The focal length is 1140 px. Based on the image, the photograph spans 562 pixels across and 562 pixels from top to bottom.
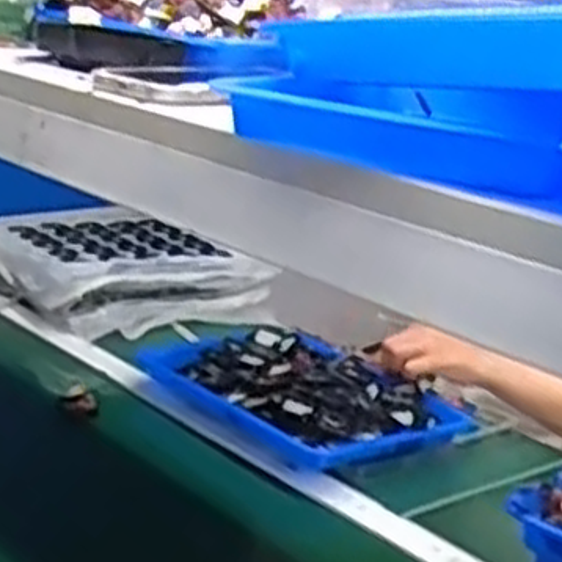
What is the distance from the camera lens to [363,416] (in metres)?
1.169

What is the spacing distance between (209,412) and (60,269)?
0.327 metres

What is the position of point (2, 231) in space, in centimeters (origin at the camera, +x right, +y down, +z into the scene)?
(-40.5, -7.2, 164.4)

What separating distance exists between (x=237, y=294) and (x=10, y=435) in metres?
0.426

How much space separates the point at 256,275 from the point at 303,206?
1.090 metres

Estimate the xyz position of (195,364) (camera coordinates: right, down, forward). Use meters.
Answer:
(-0.096, 0.093, 1.279)

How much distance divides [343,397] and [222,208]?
68.6 centimetres

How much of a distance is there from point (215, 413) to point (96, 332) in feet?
0.908

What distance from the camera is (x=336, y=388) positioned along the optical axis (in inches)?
48.04

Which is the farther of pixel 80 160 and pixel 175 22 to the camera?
pixel 175 22

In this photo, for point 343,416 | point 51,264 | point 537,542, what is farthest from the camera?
point 51,264

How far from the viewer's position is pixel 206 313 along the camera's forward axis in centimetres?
154.4

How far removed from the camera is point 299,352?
1328 mm

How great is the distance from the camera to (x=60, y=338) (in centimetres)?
141.6

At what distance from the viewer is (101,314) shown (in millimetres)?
1448

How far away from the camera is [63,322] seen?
4.663 ft

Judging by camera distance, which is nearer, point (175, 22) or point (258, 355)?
point (175, 22)

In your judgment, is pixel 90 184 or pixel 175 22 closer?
pixel 90 184

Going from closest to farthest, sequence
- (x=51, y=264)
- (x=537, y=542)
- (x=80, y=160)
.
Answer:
(x=80, y=160) < (x=537, y=542) < (x=51, y=264)

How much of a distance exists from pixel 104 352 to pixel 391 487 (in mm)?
456

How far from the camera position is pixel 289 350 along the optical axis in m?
1.334

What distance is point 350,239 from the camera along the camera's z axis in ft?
1.609

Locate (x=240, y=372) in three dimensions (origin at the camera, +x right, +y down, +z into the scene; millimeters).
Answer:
(-44, 101, 1264)
